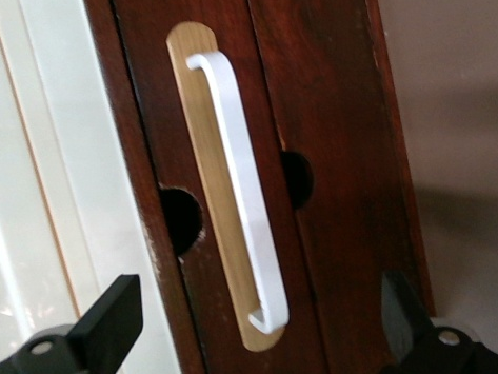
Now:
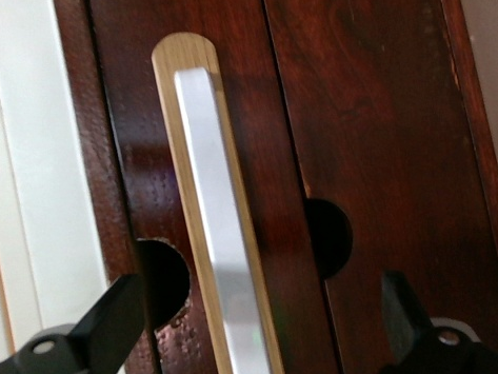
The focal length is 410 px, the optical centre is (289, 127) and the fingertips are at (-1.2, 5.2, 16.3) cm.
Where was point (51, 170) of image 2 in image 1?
[89, 135]
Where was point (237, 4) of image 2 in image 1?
[228, 0]
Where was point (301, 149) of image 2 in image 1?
[278, 114]
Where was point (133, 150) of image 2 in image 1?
[155, 116]
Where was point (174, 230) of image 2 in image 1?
[189, 179]
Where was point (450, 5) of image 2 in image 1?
[371, 8]
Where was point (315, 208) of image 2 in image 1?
[286, 157]
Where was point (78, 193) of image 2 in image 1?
[113, 153]
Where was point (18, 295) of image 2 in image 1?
[69, 239]
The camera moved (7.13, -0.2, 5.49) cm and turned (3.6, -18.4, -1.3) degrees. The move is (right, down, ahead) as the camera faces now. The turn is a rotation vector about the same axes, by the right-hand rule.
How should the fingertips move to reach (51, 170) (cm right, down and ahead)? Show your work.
Match in image 1: (89, 135)
Lens distortion: small
Corrected for the turn = (89, 135) rotated by (-3.6, 18.4, 1.3) degrees = (234, 156)
Disparity in x = 234 - 51 = 183 px
Pixels from centre = 234 - 289 = -55 px
Depth = (focal length * move right - pixels from centre * move ahead) / disparity = (410 * 7.13 - (-55) * 5.49) / 183 = (2923.3 - (-301.95)) / 183 = 3225.25 / 183 = 17.6 cm
Right of the camera = (x - centre x) * depth / focal length = (51 - 289) * 17.6 / 410 = -10.2 cm
Down from the camera = (y - centre y) * depth / focal length = (170 - 127) * 17.6 / 410 = 1.8 cm
From the fingertips = (right, down, depth) - fingertips = (-10.2, 1.8, 17.6) - (-1.2, 5.2, 16.3) = (-9.0, -3.4, 1.3) cm
Would closing now pinch that exact spot? no
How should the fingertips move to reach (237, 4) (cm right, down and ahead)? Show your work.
Match in image 1: (228, 0)
Lens distortion: small
Corrected for the turn = (228, 0) rotated by (-3.6, 18.4, 1.3) degrees = (363, 28)
Disparity in x = 363 - 237 = 126 px
Pixels from centre = 363 - 289 = 74 px
Depth = (focal length * move right - pixels from centre * move ahead) / disparity = (410 * 7.13 - 74 * 5.49) / 126 = (2923.3 - 406.26) / 126 = 2517.04 / 126 = 20.0 cm
Right of the camera = (x - centre x) * depth / focal length = (237 - 289) * 20.0 / 410 = -2.5 cm
Down from the camera = (y - centre y) * depth / focal length = (4 - 127) * 20.0 / 410 = -6.0 cm
From the fingertips = (right, down, depth) - fingertips = (-2.5, -6.0, 20.0) - (-1.2, 5.2, 16.3) = (-1.3, -11.2, 3.7) cm
Would closing now pinch that exact spot? no
